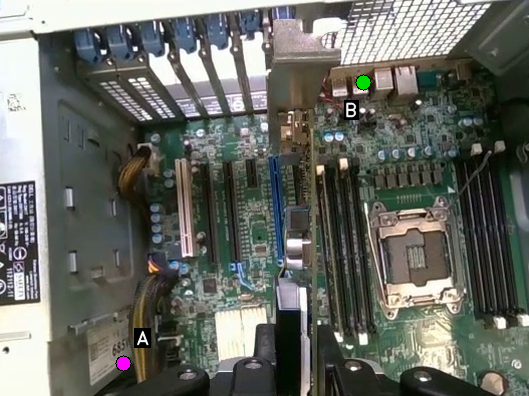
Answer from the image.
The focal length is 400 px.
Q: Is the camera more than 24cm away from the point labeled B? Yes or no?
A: Yes.
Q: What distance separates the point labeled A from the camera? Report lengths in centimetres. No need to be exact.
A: Roughly 29cm.
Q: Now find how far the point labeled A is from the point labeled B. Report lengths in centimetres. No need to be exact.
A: Roughly 30cm.
